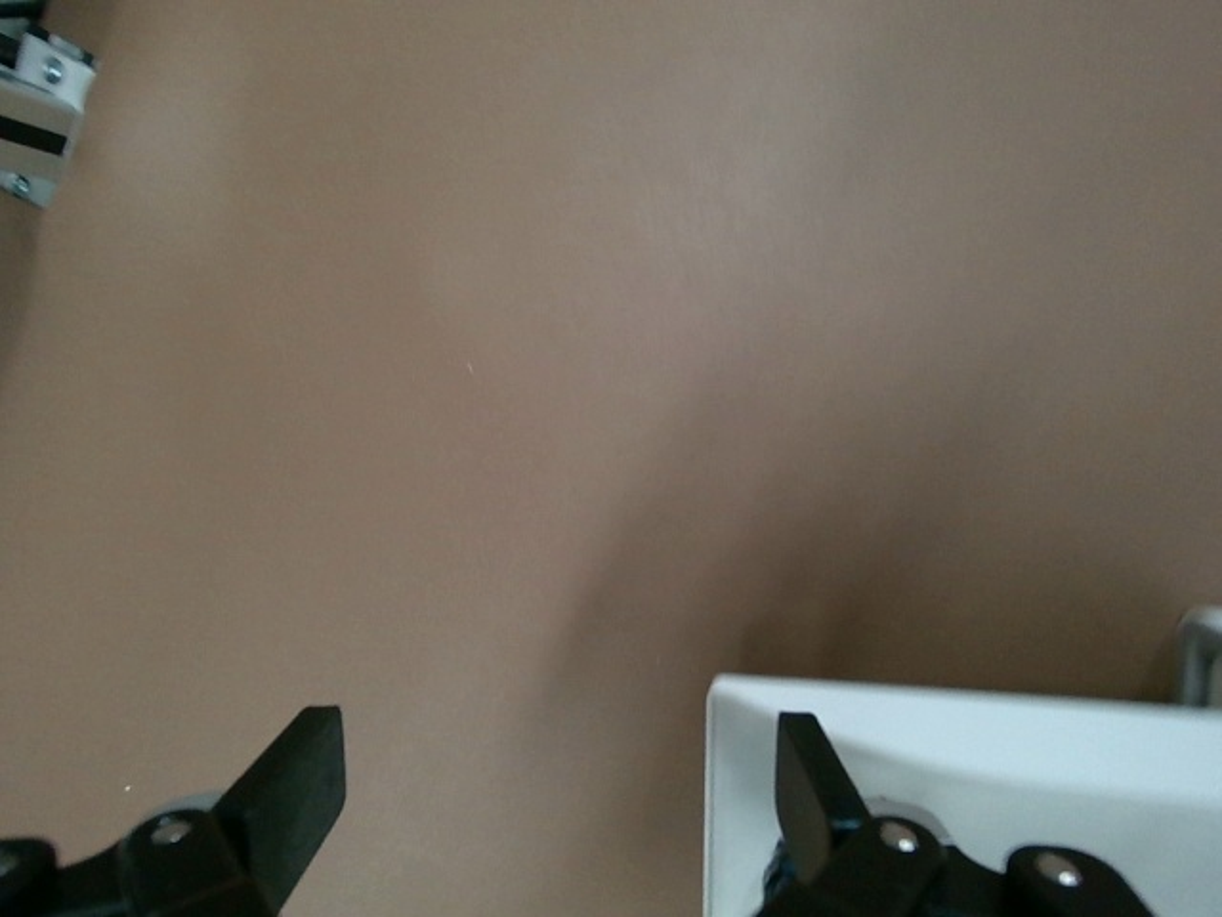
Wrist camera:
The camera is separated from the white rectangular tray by 0.21 m.
